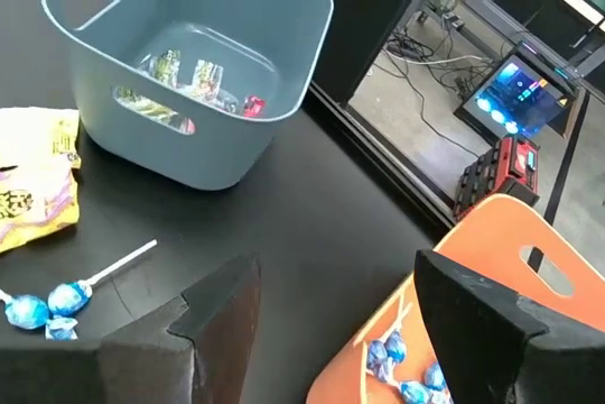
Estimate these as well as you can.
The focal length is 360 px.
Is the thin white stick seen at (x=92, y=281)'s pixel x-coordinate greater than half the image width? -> No
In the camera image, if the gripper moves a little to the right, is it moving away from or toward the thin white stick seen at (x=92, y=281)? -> Away from
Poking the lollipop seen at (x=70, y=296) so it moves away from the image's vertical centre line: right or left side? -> Right
